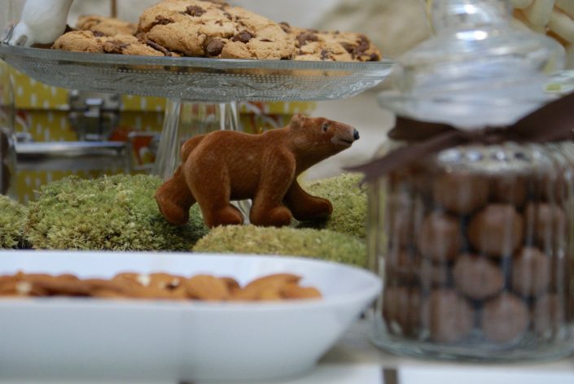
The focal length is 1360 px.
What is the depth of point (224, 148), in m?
0.603
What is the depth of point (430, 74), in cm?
51.5
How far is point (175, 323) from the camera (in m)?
0.459
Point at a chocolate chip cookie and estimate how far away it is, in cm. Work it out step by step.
Pixel: (104, 44)
Edge pixels: (56, 40), (167, 54)
Span in the image = sqrt((167 - 56)^2 + (54 - 40)^2) = 112 px
Physical span: about 6.0 cm
Distance from the camera = focal length * physical span / span in the image = 1360 * 6.0 / 112 = 72.9 cm
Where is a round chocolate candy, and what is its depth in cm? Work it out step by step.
Pixel: (497, 230)
Edge pixels: (471, 242), (522, 219)
Span in the image = sqrt((522 - 471)^2 + (242 - 219)^2) = 56 px
Physical span: about 2.0 cm
Distance from the camera = focal length * physical span / span in the image = 1360 * 2.0 / 56 = 48.6 cm
